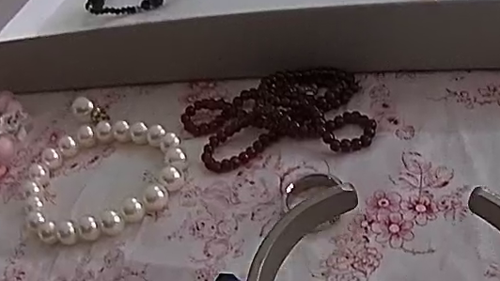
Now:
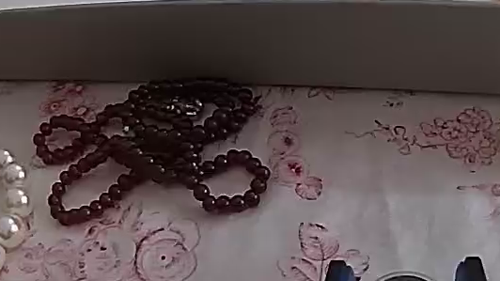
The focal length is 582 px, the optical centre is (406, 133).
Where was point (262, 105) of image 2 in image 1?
[362, 86]
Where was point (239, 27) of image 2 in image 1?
[348, 26]
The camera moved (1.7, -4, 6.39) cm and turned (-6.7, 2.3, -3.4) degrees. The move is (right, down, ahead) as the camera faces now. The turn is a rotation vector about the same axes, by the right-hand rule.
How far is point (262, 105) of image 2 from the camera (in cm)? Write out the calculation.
Match in image 1: (362, 86)
Lens distortion: small
Without the rotation = (362, 86) rotated by (6.7, -2.3, 3.4) degrees = (342, 13)
Shift in y = 13 - 105 = -92 px
Pixels from centre = 13 - 133 = -120 px
Depth = (focal length * move down - pixels from centre * move ahead) / shift = (582 * (-4) - (-120) * 6.39) / (-92) = (-2328 - (-766.8)) / (-92) = -1561.2 / (-92) = 17.0 cm
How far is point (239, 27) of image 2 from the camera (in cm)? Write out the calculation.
Match in image 1: (348, 26)
Lens distortion: too large to triangulate
Depth ≈ 15.0 cm
